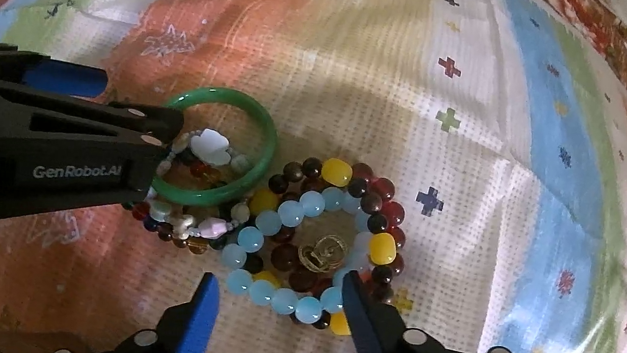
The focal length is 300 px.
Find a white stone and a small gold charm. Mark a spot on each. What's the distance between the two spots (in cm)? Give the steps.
White stone: at (209, 145), depth ≈ 14.6 cm
Small gold charm: at (326, 253), depth ≈ 14.2 cm
Difference across the image ≈ 7.8 cm
Depth difference = 14.6 - 14.2 = 0.4 cm
Distance = √(difference across the image² + depth difference²) = √(7.8² + 0.4²) = 7.8 cm
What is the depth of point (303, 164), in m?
0.144
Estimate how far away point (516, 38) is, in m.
0.214
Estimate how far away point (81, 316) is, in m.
0.126
